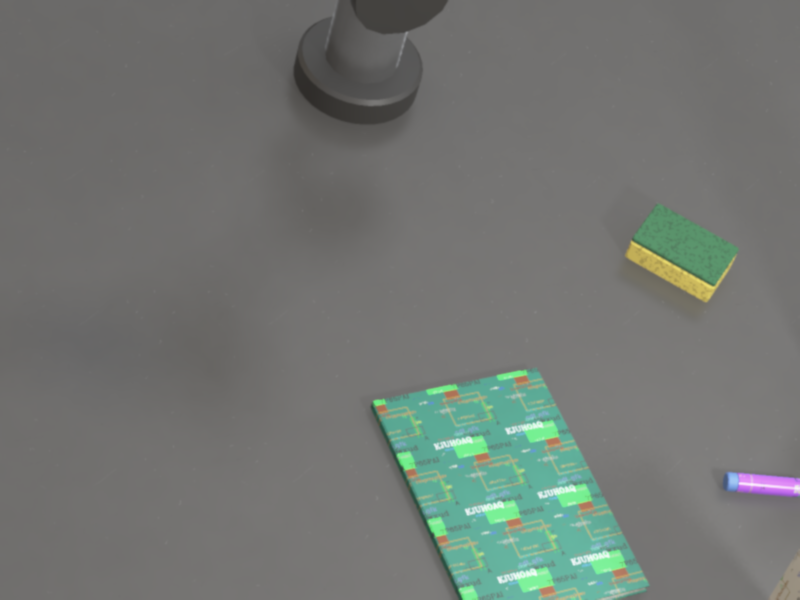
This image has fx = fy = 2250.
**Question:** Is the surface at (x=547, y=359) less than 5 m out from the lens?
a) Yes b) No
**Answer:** a) Yes

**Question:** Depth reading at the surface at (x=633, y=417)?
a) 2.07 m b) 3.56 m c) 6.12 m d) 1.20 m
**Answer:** a) 2.07 m

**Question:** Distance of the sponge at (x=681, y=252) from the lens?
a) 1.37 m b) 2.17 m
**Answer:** b) 2.17 m

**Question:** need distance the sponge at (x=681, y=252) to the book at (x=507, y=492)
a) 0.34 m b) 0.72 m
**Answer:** a) 0.34 m

